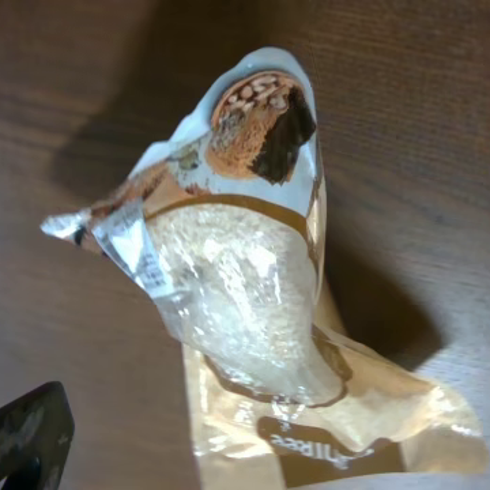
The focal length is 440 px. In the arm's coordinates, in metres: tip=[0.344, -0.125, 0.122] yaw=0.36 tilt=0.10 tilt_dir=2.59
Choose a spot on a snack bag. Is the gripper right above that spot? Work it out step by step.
Snack bag: at (316, 388)
Going straight down, the gripper lands at: (316, 283)
Gap right in the image ≈ 0.001 m
Gap up in the image ≈ -0.040 m
Image right, in the arm's axes = (cos(yaw), sin(yaw)) = (cos(0.36), sin(0.36)) = (0.936, 0.352)
Image up, in the arm's axes = (-sin(yaw), cos(yaw)) = (-0.352, 0.936)
Move = gap right × image right + gap up × image up = 0.001 × (0.936, 0.352) + (-0.040) × (-0.352, 0.936) = (0.015, -0.037) m
Target = tip + move = (0.344, -0.125) + (0.015, -0.037) = (0.359, -0.162) m
Length of the move = √(0.015² + (-0.037)²) = 0.040 m
Lined up (within 0.02 m)? 0.040 ≥ 0.02, so no
